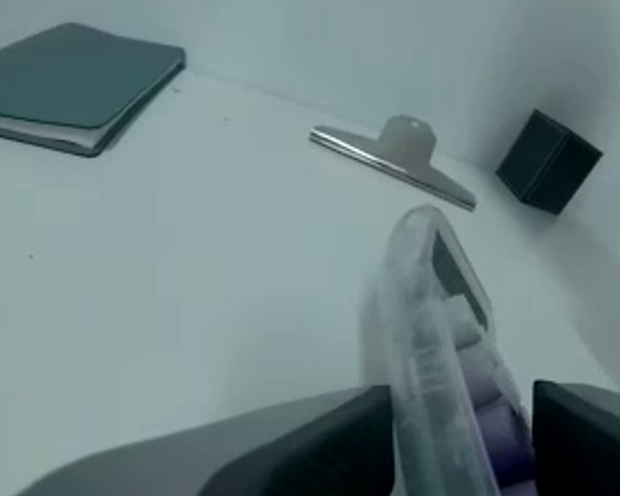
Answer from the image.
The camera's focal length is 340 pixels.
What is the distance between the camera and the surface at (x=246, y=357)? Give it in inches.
6.6

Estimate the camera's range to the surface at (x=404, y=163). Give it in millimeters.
333

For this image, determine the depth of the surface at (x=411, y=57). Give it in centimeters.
37.5

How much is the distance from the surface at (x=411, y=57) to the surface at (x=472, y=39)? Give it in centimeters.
8.5

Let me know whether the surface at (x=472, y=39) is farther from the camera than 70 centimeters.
Nope

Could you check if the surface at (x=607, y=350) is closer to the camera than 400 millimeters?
Yep

